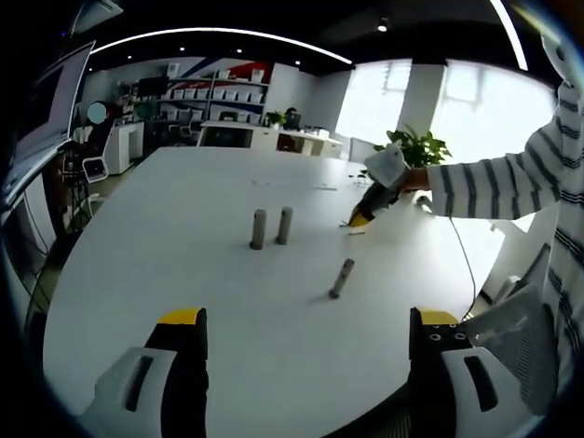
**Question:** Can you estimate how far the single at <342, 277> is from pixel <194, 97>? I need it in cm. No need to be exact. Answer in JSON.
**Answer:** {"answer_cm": 547}

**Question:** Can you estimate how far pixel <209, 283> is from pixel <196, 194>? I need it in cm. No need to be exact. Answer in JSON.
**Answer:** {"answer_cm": 30}

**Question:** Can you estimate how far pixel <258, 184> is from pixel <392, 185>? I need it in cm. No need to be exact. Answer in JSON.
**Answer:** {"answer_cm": 39}

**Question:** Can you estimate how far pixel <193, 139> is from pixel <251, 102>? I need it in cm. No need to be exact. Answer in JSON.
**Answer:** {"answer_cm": 176}

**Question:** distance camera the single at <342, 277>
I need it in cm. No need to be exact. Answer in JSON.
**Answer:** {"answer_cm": 24}

